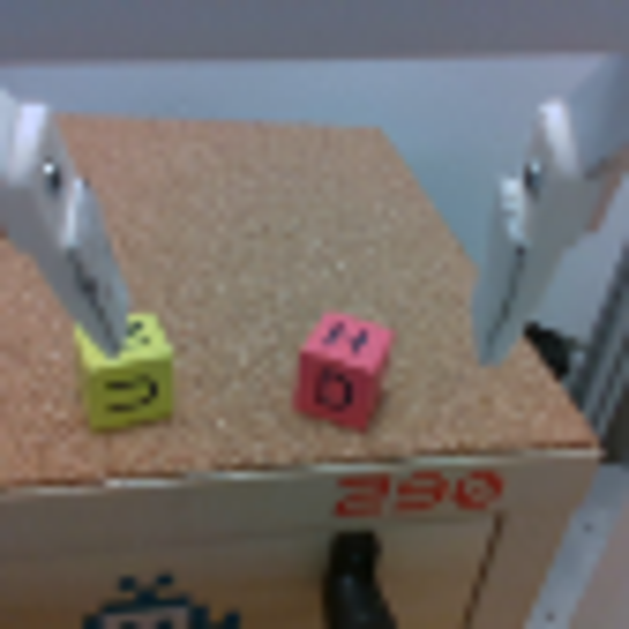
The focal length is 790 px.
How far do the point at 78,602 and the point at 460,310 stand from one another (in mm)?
246

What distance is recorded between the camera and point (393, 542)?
1.231 feet

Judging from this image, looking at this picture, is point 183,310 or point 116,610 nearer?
point 116,610

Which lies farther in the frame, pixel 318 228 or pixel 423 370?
pixel 318 228

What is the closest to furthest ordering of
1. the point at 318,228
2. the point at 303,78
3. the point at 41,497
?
the point at 41,497 < the point at 318,228 < the point at 303,78

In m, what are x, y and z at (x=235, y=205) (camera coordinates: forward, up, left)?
(0.523, 0.073, 0.057)

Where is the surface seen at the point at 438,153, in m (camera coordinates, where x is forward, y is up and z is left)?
(0.974, 0.201, -0.143)

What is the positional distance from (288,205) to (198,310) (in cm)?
14.1

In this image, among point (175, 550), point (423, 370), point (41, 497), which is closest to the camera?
point (41, 497)

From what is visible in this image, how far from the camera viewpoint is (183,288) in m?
0.434

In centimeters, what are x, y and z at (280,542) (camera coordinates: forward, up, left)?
(36.0, -10.4, 1.9)

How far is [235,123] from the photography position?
0.644 meters

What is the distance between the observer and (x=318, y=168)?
0.588 metres

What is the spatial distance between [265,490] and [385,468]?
0.053m

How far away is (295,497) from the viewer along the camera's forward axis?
1.124ft

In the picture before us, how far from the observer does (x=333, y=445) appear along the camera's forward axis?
343 mm

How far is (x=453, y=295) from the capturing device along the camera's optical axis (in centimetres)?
45.9

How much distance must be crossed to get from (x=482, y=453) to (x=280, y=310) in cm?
13.5

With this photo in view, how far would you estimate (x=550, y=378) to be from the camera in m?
0.402

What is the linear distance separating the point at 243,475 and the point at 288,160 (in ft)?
1.055

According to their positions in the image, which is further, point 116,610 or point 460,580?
point 460,580

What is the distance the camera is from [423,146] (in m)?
0.967

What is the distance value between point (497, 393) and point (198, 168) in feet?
0.943
